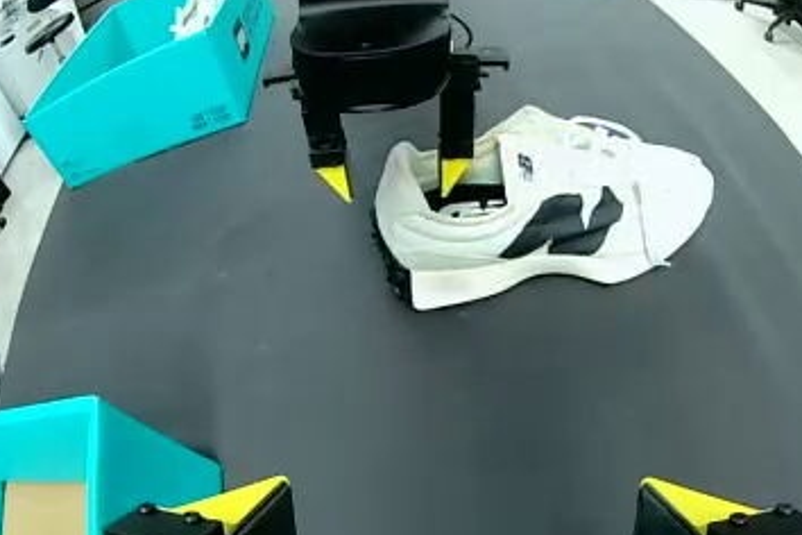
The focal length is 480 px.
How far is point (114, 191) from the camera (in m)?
0.47
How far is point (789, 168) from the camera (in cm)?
44.8
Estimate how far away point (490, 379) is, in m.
0.34
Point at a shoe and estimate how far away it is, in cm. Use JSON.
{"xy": [558, 198], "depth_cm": 32.0}
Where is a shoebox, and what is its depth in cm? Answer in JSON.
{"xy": [137, 91], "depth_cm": 42.1}
